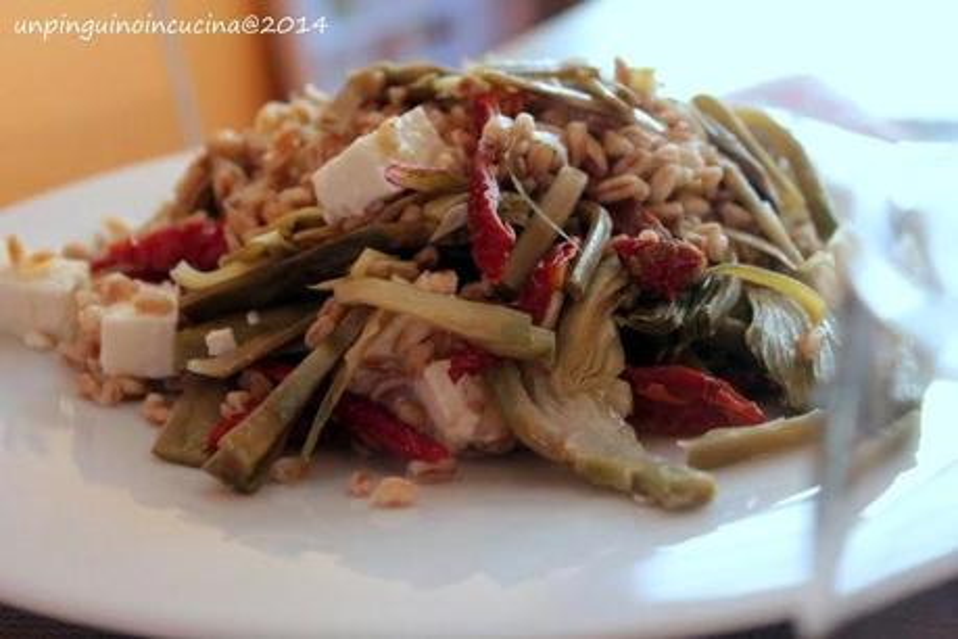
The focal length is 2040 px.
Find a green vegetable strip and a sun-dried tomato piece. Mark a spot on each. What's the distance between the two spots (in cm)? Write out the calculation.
Green vegetable strip: at (301, 270), depth ≈ 40.0 cm
Sun-dried tomato piece: at (487, 203), depth ≈ 38.3 cm
Difference in the image plane ≈ 3.8 cm
Depth difference = 40.0 - 38.3 = 1.7 cm
Total distance = √(difference in the image plane² + depth difference²) = √(3.8² + 1.7²) = 4.2 cm
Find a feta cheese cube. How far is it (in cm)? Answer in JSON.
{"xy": [372, 163], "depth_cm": 39.3}
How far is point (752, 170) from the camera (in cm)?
43.3
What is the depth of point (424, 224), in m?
0.39
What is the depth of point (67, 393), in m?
0.41
